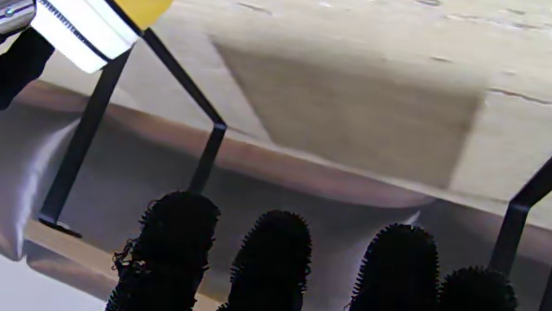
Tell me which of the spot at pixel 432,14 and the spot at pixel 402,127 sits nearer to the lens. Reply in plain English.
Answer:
Comparing the spot at pixel 432,14 and the spot at pixel 402,127, the smaller distance from the camera belongs to the spot at pixel 432,14.
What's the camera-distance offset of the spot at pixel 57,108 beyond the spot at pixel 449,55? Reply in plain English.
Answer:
Taking the spot at pixel 449,55 as the reference, the spot at pixel 57,108 is farther away by 0.307 m.
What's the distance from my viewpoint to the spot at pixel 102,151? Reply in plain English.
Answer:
Relative to the camera, the spot at pixel 102,151 sits at a depth of 0.556 m.
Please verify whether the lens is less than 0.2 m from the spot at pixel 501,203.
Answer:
no
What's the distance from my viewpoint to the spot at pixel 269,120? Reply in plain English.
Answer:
From where the picture was taken, the spot at pixel 269,120 is about 0.462 m away.
